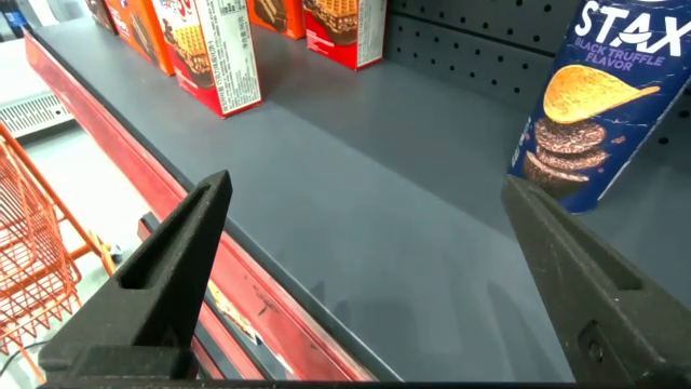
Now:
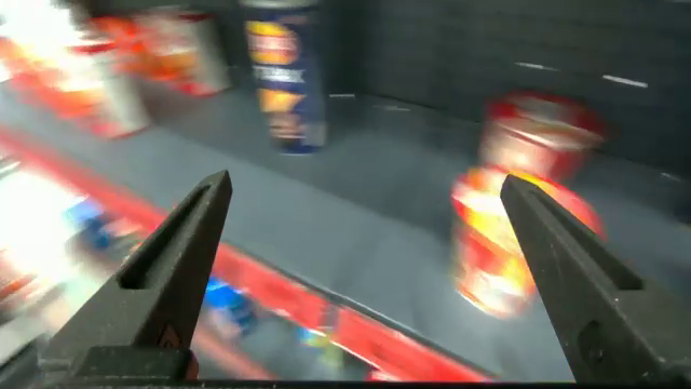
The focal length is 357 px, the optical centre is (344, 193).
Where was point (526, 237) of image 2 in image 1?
on the gripper
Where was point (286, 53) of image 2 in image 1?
out of view
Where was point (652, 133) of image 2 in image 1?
out of view
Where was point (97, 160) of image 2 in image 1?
[187, 147]
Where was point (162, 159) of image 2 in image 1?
[290, 161]
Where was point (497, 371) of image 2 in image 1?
out of view
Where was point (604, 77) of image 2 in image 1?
out of view
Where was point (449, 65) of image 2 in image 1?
out of view
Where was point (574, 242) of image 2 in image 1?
on the gripper
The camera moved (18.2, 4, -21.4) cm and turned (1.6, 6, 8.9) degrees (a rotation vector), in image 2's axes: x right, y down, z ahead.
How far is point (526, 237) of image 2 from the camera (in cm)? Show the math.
Same point in image 1: it moves with the camera, so can't triangulate
Depth ≈ 10.9 cm
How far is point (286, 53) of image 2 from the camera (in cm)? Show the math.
Same point in image 1: out of view, so can't triangulate
Depth ≈ 41.3 cm
